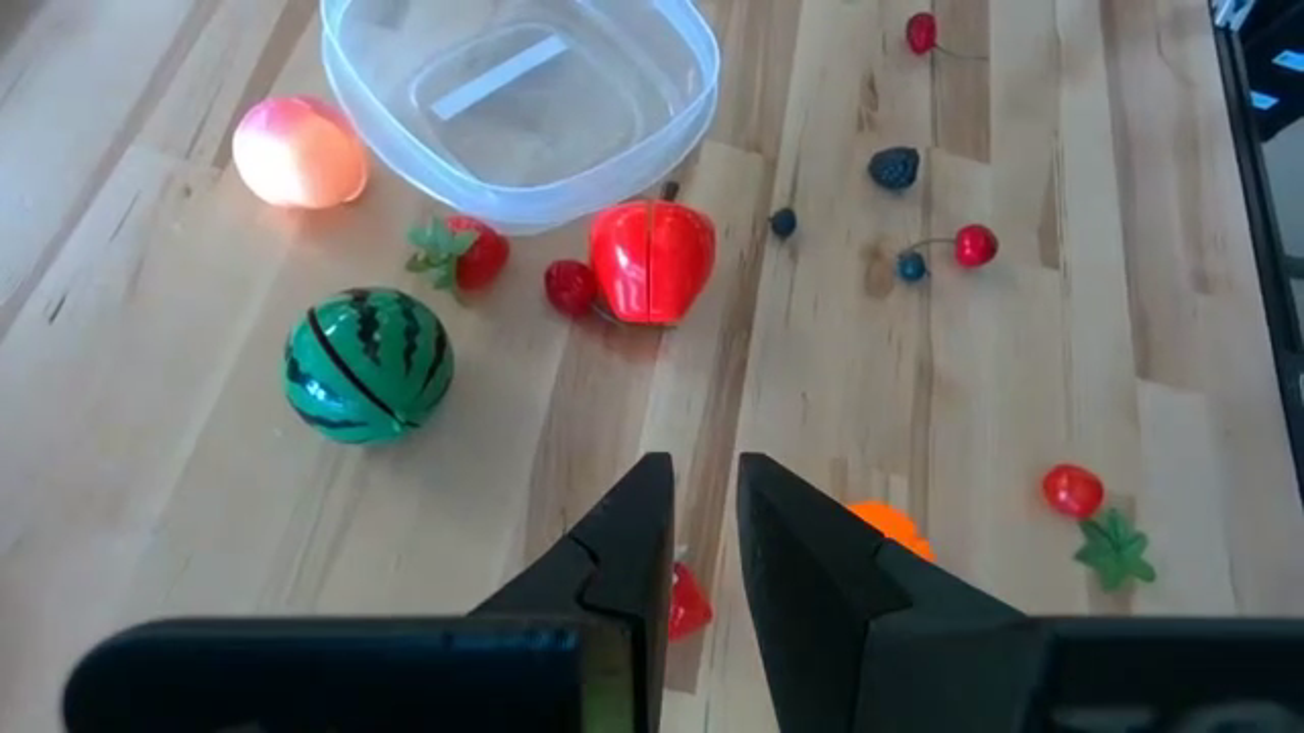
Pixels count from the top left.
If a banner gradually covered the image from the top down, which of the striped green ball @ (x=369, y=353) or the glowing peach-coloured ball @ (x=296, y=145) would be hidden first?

The glowing peach-coloured ball.

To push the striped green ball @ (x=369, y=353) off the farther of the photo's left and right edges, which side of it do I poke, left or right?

Left.

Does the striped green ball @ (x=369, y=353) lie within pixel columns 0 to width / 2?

Yes.

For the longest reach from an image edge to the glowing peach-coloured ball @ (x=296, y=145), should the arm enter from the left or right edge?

Right.

